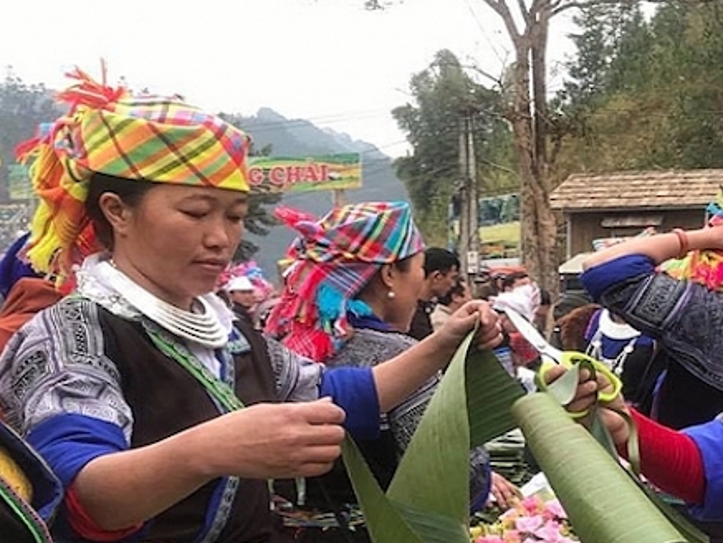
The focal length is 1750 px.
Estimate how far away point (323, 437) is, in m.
1.714
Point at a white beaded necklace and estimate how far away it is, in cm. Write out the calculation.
Position in the image: (149, 305)
Endpoints: (78, 272), (227, 338)
Size in the image = √((227 - 78)² + (338 - 272)²) = 163 px
True size ≈ 18.4 cm
Distance from the camera = focal length × true size / size in the image = 1750 × 18.4 / 163 = 197.5 cm
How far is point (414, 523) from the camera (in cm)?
168.5
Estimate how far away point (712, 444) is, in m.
2.135
